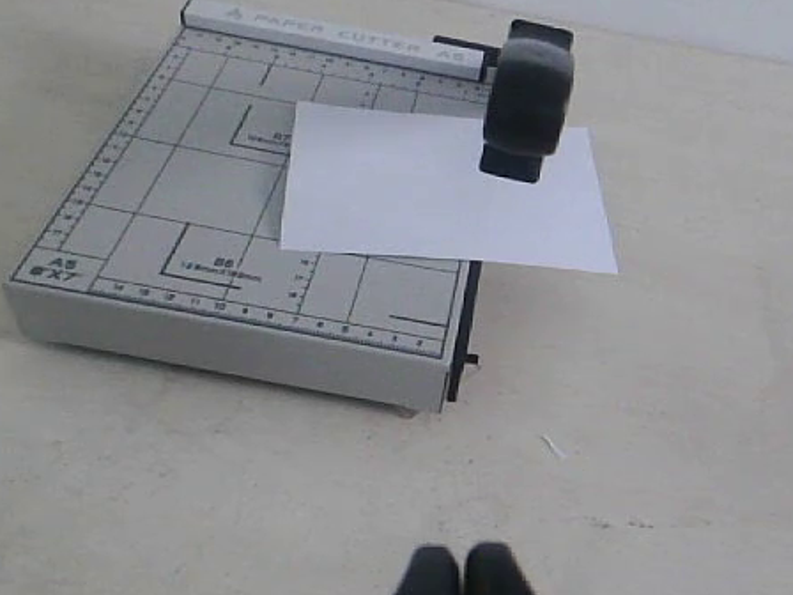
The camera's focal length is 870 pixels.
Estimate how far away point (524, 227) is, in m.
0.401
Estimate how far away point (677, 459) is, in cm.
37.3
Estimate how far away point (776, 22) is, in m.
0.593
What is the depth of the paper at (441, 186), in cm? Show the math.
Real size ≈ 14.9 cm
Edge pixels: (288, 176), (600, 198)
Size in pixels = sqrt((600 - 288)^2 + (198 - 176)^2) = 313 px
Distance from the camera = focal length * real size / size in pixels = 870 * 14.9 / 313 = 41.4 cm
